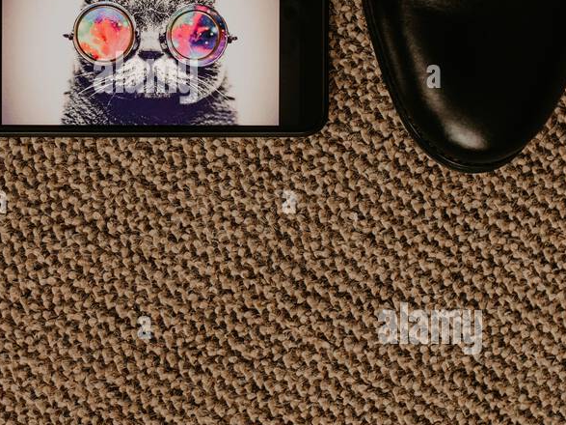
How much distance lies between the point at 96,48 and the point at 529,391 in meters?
0.35

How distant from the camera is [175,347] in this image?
0.56 m

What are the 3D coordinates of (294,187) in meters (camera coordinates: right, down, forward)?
(0.01, -0.02, 0.56)

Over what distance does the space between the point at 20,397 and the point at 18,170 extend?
0.14 m

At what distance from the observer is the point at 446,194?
0.58 meters

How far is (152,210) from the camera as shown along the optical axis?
1.81 ft

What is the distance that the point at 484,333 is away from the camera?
0.59 meters

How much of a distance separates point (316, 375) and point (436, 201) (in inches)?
5.2

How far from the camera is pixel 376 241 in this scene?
0.58 metres

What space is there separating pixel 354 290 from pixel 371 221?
1.8 inches

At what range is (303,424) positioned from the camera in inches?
22.9

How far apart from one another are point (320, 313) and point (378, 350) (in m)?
0.04

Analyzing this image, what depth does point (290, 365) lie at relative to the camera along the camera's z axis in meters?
0.58

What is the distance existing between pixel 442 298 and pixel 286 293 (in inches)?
3.9

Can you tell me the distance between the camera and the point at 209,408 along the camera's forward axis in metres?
0.57

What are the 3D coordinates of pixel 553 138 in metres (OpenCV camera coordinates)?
(0.17, -0.05, 0.59)

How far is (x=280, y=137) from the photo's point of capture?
1.81 feet

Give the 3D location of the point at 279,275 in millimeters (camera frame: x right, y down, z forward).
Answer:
(-3, 39, 570)
